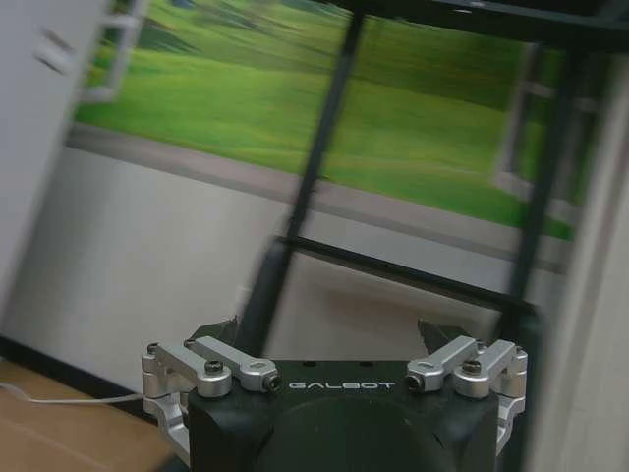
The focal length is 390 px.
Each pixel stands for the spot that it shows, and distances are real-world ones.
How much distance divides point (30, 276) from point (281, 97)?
0.94 meters

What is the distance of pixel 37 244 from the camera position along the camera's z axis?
118.8 centimetres

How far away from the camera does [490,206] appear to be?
0.95 metres

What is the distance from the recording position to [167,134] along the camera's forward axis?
3.773 ft

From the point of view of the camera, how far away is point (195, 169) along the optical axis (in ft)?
3.66

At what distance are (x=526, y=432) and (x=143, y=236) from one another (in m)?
1.03

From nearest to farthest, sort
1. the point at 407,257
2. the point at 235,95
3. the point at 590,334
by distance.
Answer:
the point at 590,334 → the point at 407,257 → the point at 235,95

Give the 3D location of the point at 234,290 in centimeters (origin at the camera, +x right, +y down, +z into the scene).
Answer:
(-20.7, 13.8, 104.3)

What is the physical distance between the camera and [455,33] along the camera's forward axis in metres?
1.02

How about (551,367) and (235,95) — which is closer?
(551,367)

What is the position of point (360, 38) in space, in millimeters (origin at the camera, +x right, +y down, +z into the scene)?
(121, -491, 934)

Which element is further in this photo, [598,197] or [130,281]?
[130,281]

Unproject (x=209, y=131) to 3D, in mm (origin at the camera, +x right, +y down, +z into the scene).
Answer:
(-295, -317, 1123)

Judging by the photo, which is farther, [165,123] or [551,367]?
[165,123]

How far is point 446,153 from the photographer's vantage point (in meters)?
0.98

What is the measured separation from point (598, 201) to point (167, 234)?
1.06 meters

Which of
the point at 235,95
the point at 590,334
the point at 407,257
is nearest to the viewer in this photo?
the point at 590,334

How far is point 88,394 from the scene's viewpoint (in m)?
1.07

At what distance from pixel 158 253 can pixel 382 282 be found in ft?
2.09

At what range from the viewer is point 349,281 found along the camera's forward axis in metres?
0.99

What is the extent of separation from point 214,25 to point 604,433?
4.596ft

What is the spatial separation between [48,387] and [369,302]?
90.7 cm

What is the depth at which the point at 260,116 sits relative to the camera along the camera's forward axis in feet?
3.61
